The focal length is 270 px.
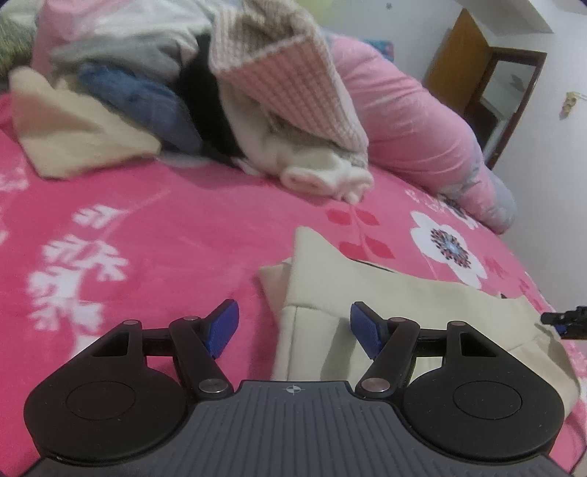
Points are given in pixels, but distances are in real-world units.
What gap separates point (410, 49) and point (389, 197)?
2.30 meters

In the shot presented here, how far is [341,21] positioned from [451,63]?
1051 mm

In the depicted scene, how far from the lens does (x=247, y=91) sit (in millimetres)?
304

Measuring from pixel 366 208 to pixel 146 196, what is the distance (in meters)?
0.37

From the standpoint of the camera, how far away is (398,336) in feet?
0.28

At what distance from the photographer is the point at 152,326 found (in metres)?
0.15

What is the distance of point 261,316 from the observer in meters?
0.20

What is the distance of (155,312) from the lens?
161mm

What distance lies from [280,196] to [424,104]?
50.5cm

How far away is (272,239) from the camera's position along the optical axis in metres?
0.29

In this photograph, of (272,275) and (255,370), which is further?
(272,275)

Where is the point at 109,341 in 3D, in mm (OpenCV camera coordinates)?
(-63, 34, 74)

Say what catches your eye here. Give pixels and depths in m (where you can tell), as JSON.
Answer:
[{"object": "beige garment", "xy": [404, 305]}, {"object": "wooden door", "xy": [462, 62], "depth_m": 1.790}, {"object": "pink flowered bed cover", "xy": [147, 228], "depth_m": 0.221}, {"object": "long pink bolster", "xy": [404, 128], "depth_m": 0.614}]

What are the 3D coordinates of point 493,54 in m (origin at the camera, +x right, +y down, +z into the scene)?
(2.116, -1.998, 1.793)

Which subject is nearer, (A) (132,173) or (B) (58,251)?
(B) (58,251)

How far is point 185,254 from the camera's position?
218 mm

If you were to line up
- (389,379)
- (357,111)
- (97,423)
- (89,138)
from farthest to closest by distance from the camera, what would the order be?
(357,111) → (89,138) → (389,379) → (97,423)

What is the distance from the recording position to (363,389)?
0.197ft
